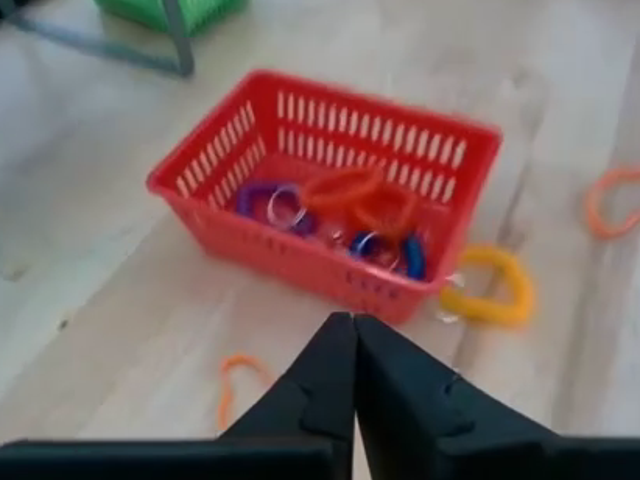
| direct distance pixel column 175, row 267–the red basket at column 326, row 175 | 4.1 inches |
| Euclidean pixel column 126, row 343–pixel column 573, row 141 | 12.0 inches |
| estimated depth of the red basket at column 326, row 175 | 11.9 inches |
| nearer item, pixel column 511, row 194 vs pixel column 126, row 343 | pixel column 126, row 343 |
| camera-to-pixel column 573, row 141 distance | 13.4 inches |
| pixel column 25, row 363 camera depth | 9.7 inches |
